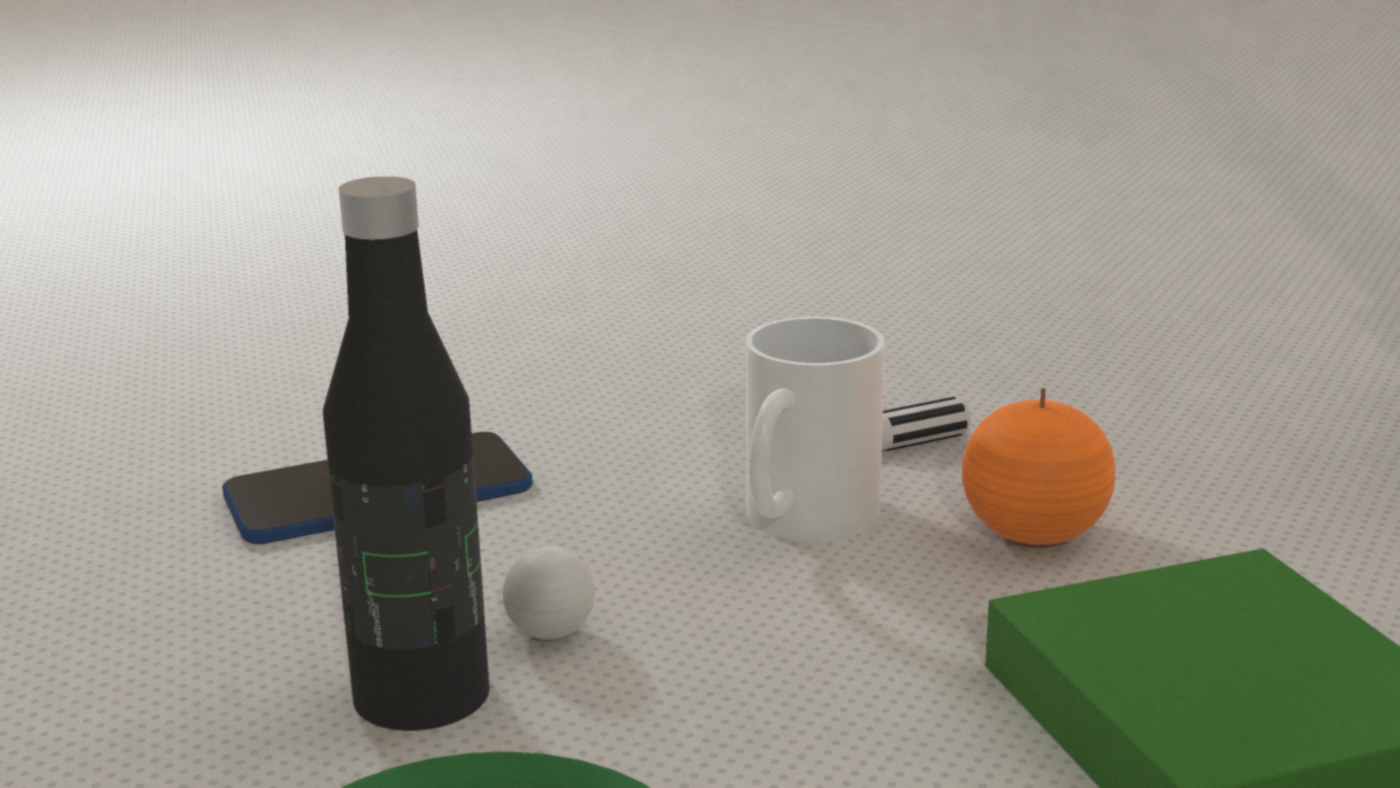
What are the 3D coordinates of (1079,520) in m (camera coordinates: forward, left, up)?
(0.869, -0.188, -0.063)

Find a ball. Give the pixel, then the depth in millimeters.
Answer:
(548, 593), 793 millimeters

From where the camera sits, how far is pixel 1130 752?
2.210 feet

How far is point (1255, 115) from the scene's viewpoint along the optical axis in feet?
5.74

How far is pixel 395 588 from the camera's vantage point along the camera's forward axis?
0.72 m

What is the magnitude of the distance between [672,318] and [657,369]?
97 mm

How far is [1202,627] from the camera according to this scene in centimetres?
74.9

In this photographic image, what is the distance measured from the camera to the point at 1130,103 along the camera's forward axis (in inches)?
71.08

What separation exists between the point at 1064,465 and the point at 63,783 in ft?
1.56

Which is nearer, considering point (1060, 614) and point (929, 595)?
point (1060, 614)

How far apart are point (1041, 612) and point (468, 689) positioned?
25.0cm

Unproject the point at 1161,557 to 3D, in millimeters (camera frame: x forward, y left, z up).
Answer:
(883, -232, -82)

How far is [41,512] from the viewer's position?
3.121 feet

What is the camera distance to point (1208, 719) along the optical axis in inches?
26.90

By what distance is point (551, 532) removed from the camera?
3.017ft

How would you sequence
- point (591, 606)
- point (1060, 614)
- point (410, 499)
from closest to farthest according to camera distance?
point (410, 499) → point (1060, 614) → point (591, 606)

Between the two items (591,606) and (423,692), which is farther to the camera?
(591,606)

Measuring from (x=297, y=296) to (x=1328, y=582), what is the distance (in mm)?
752
